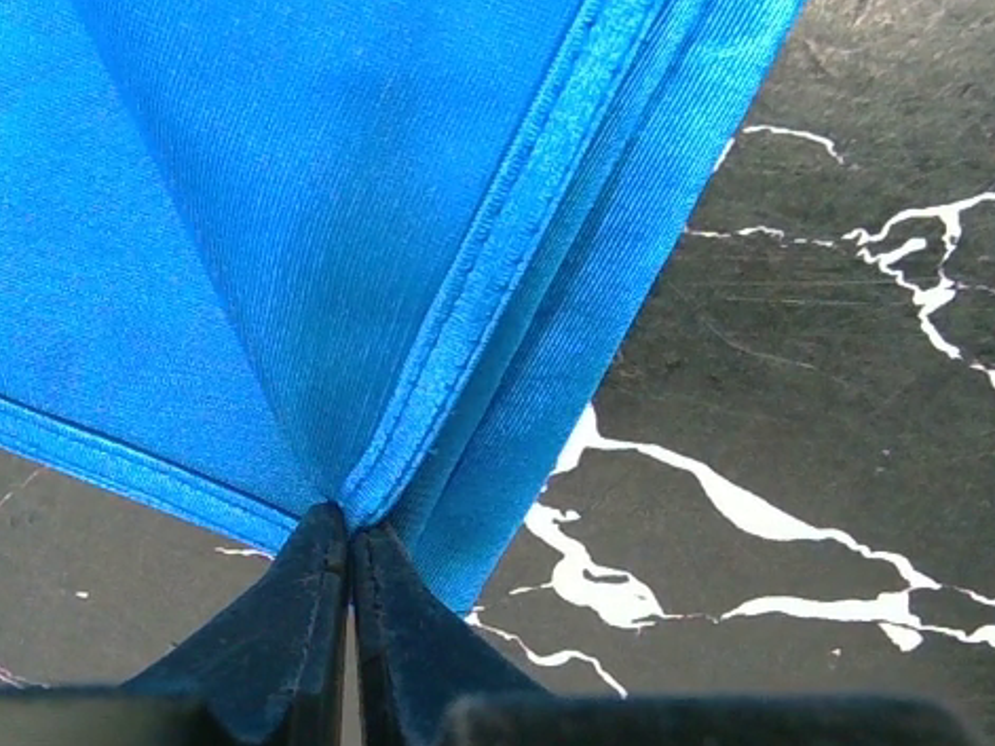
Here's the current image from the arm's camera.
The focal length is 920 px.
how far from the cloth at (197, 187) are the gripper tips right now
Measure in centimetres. 6 cm
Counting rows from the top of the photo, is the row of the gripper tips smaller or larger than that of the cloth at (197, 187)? larger
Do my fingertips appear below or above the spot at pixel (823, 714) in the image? above
